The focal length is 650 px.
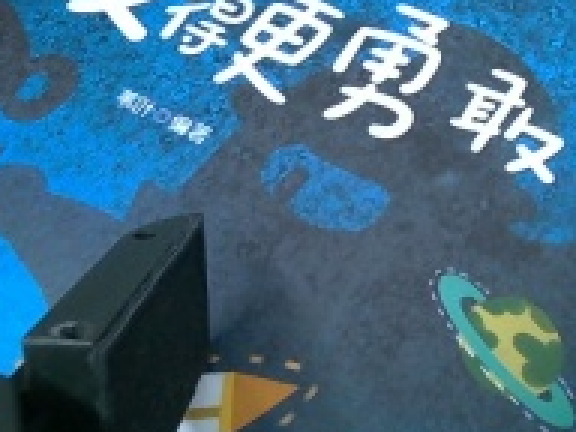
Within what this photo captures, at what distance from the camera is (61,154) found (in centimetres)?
11.4

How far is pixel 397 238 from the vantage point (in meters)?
0.096

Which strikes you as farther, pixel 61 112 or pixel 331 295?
pixel 61 112

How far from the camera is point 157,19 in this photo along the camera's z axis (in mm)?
137

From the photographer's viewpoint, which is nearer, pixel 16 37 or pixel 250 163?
pixel 250 163

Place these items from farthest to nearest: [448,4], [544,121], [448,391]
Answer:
[448,4] > [544,121] > [448,391]

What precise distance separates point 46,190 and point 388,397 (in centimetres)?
6.3

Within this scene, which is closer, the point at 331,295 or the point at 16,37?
the point at 331,295

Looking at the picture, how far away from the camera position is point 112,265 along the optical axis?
0.079m

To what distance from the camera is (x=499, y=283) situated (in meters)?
0.091

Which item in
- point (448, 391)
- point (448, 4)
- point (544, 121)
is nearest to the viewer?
point (448, 391)

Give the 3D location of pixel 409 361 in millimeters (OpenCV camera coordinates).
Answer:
(17, 20, 87)

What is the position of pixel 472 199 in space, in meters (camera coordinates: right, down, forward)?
(0.029, -0.003, 0.098)

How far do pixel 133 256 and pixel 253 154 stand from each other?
34mm

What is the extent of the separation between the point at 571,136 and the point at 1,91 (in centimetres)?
10.3

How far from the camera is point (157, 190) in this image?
106 mm

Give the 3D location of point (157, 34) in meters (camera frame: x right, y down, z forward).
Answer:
(-0.026, -0.036, 0.134)

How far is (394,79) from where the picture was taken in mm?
118

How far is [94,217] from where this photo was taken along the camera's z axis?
104mm

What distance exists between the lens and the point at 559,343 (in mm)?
86

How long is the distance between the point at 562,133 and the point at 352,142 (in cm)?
3.5

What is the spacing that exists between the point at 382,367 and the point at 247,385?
18 millimetres
